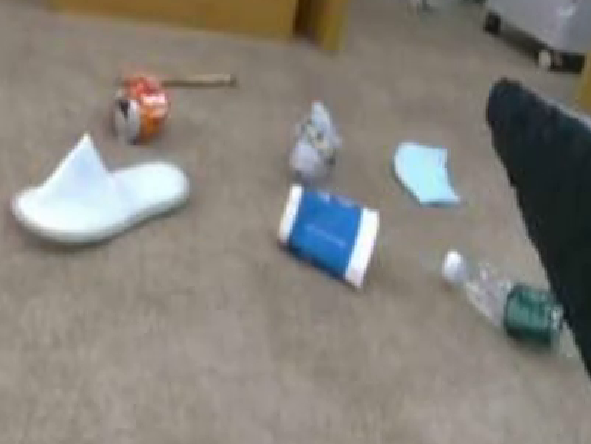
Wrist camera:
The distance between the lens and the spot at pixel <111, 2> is 1.454 metres.
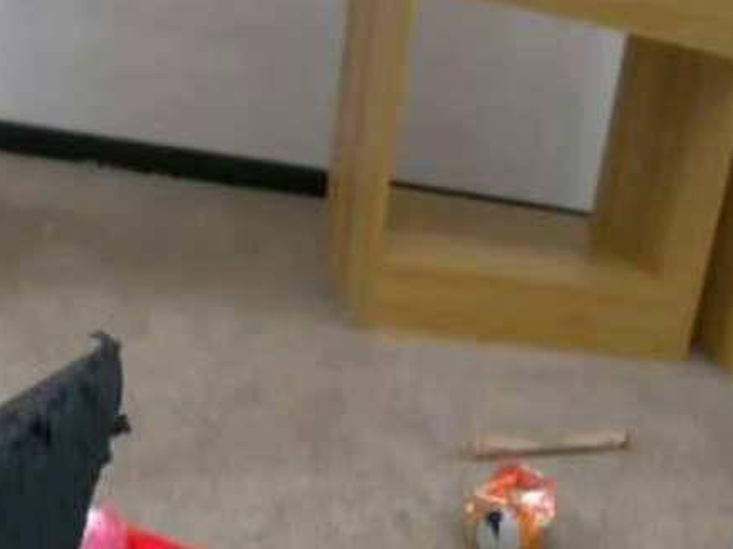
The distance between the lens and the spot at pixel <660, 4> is 1.224 metres.
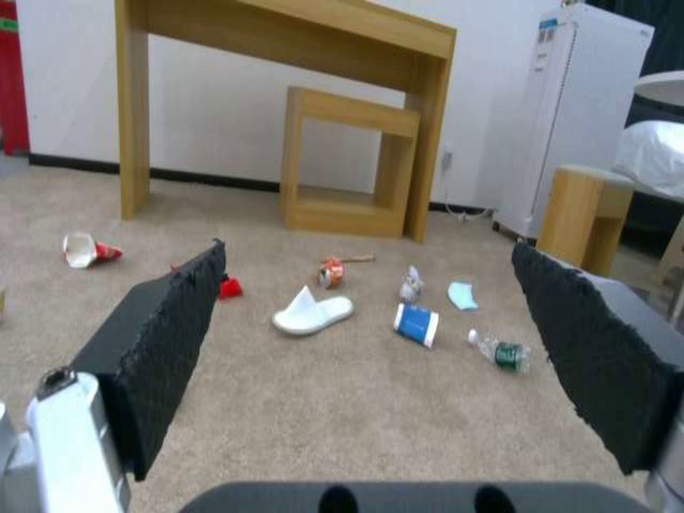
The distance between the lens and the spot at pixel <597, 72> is 1.860 metres.
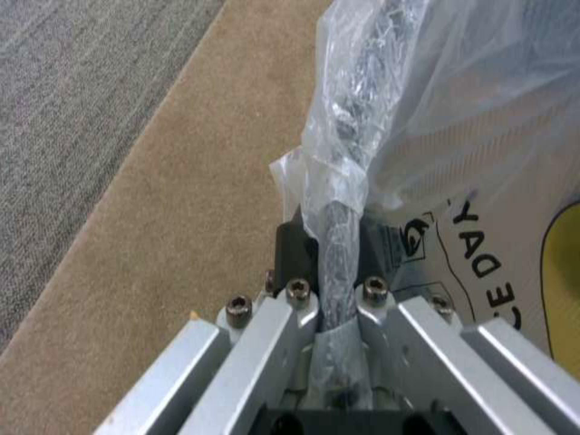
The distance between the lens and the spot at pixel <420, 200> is 0.234 metres.
